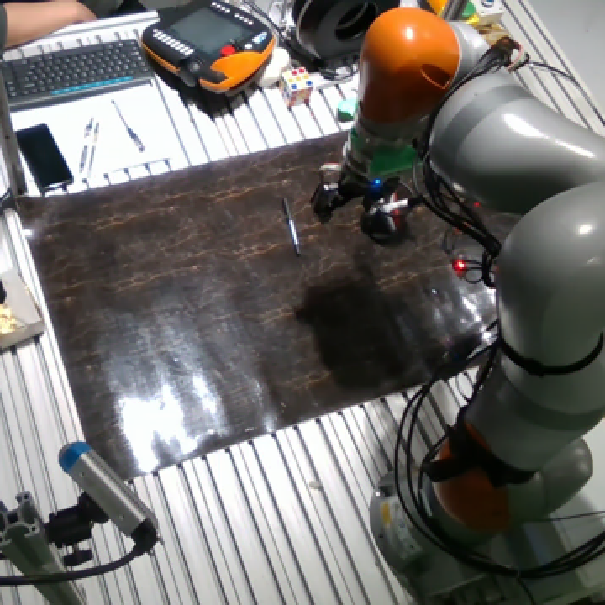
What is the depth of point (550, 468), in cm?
90.5
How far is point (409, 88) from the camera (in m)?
0.971
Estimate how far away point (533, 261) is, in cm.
71.5
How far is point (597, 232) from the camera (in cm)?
69.7
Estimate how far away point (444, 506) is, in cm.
97.6
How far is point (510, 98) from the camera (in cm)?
84.5
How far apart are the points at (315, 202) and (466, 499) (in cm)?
54.9
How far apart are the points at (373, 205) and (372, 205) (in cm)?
0.5
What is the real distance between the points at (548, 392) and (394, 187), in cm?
54.8
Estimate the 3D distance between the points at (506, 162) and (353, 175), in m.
0.393
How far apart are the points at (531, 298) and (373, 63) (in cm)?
41.3
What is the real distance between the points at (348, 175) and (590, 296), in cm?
56.0
